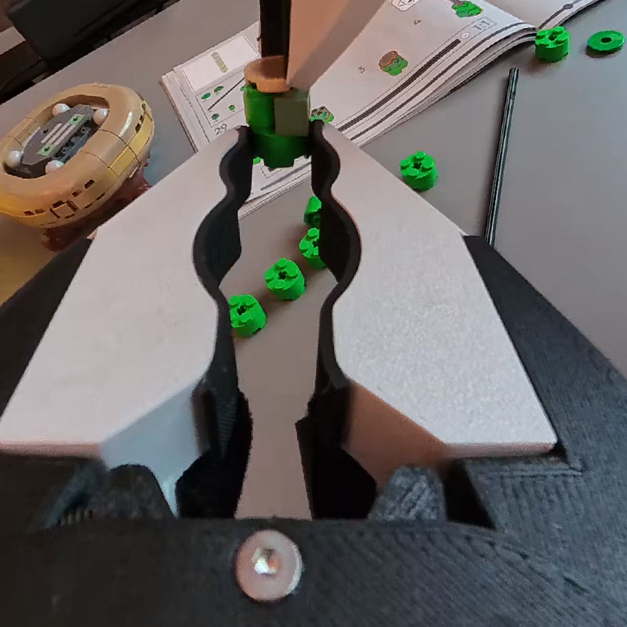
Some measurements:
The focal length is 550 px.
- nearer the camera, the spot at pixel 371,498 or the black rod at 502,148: spot at pixel 371,498
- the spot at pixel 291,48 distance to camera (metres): 0.108
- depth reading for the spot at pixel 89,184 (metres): 0.268
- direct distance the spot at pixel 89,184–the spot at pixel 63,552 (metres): 0.247
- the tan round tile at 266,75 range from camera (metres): 0.117
